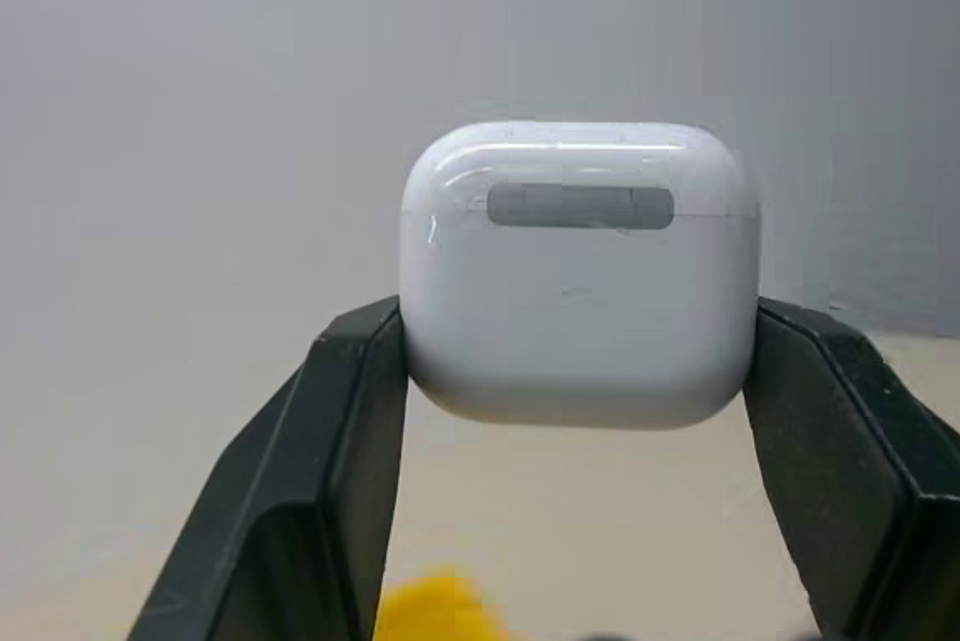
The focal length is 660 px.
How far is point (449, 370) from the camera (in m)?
0.089
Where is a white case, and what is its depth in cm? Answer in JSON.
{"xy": [581, 256], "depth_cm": 8.7}
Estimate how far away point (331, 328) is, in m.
0.085
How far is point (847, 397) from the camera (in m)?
0.067
